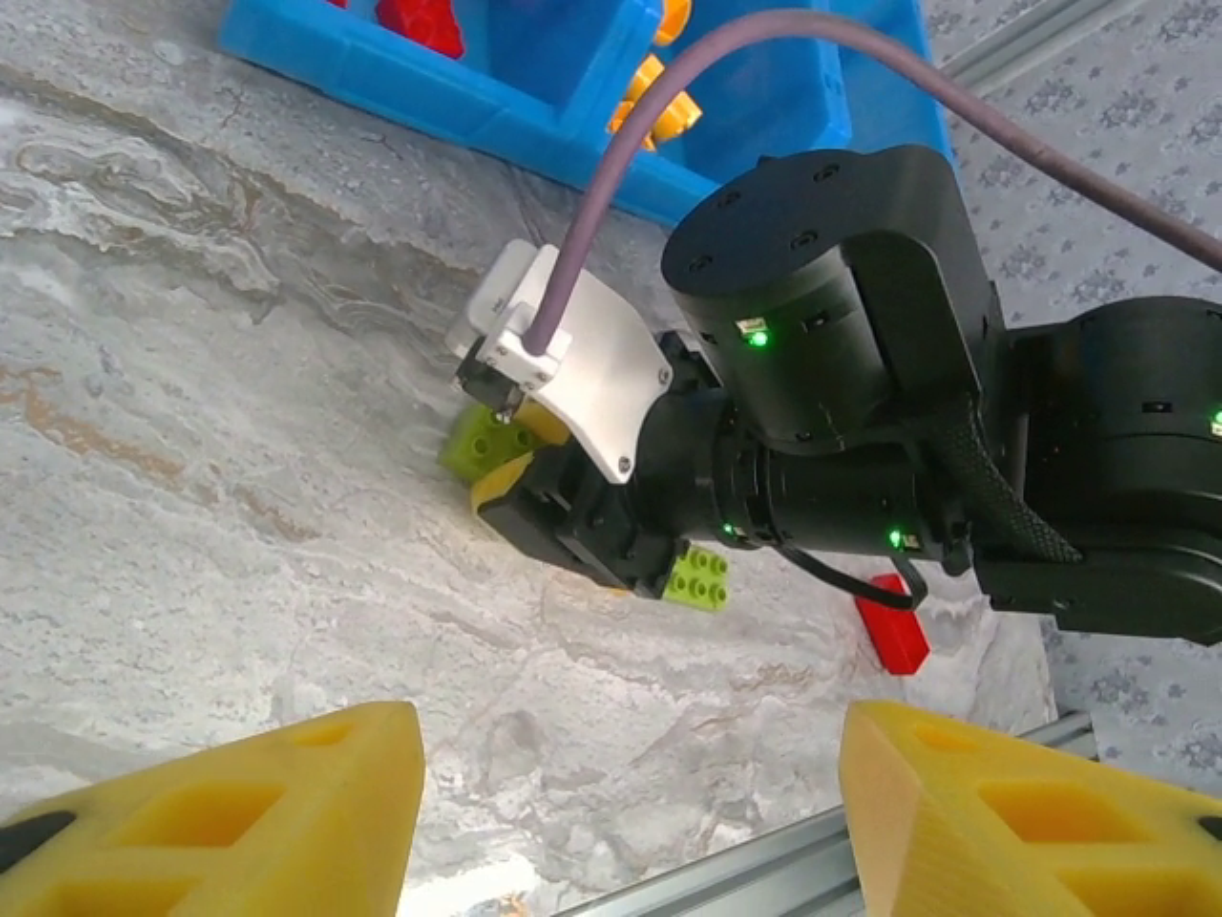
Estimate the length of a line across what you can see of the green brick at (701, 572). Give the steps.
Actual size: about 3.2 cm
Opposite edges: (692, 607), (707, 551)
Apparent size = sqrt((707 - 692)^2 + (607 - 551)^2) = 58 px
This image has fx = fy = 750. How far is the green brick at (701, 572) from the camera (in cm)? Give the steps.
Depth = focal length * actual size / apparent size = 750 * 3.2 / 58 = 41.4 cm
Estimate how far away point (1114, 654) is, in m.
0.737
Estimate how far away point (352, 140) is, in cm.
34.7
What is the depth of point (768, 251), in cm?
17.6
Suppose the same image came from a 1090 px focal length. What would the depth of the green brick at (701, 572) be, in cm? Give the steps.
Depth = focal length * actual size / apparent size = 1090 * 3.2 / 58 = 60.1 cm
